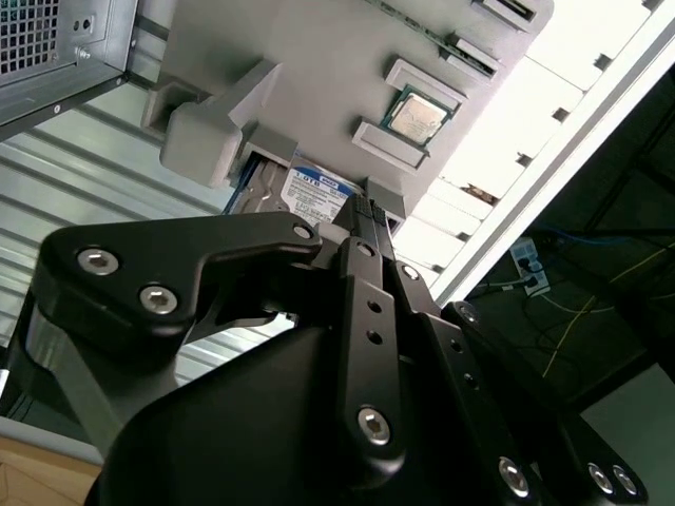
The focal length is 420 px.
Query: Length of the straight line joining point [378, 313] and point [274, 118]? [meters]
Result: About 0.247 m.
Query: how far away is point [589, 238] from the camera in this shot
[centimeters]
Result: About 117.5 cm.
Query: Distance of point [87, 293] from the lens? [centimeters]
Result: About 6.7 cm.
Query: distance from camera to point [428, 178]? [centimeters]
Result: About 32.9 cm.
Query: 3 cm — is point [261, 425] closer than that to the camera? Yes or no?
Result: No.
